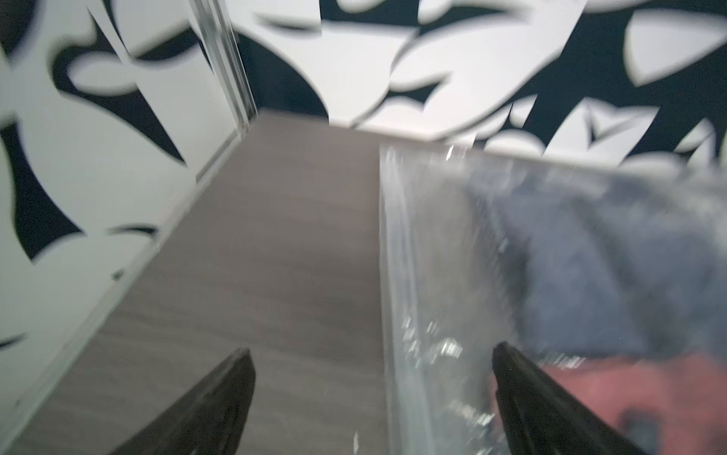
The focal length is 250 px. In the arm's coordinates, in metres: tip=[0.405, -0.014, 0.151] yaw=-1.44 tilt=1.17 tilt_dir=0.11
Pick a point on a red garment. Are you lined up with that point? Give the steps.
Red garment: at (660, 389)
Spot straight below the gripper: (357, 409)
Gap right in the image ≈ 0.238 m
Gap up in the image ≈ 0.013 m
Image right, in the arm's axes = (cos(yaw), sin(yaw)) = (cos(-1.44), sin(-1.44)) = (0.130, -0.991)
Image up, in the arm's axes = (-sin(yaw), cos(yaw)) = (0.991, 0.130)
Move = gap right × image right + gap up × image up = 0.238 × (0.130, -0.991) + 0.013 × (0.991, 0.130) = (0.044, -0.234) m
Goal = tip + move = (0.405, -0.014) + (0.044, -0.234) = (0.449, -0.248) m
Length of the move = √(0.044² + (-0.234)²) = 0.238 m
Lined up (within 0.02 m)? 0.238 ≥ 0.02, so no
